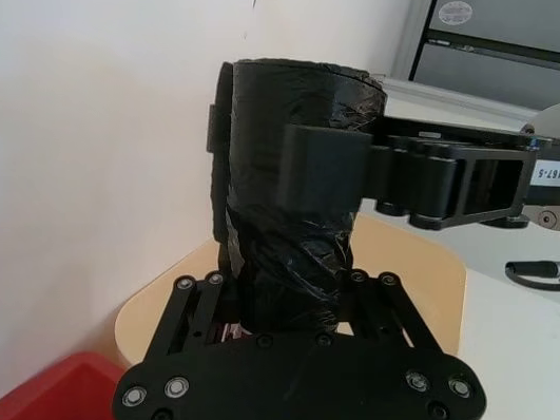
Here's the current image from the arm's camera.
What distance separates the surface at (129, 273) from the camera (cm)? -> about 32.5 centimeters
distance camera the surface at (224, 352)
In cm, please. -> about 11.5 centimeters
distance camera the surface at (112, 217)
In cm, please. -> about 28.3 centimeters
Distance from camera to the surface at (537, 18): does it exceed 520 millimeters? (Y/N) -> Y
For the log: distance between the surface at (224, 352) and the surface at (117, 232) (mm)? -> about 208 millimeters
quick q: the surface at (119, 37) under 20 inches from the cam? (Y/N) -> Y
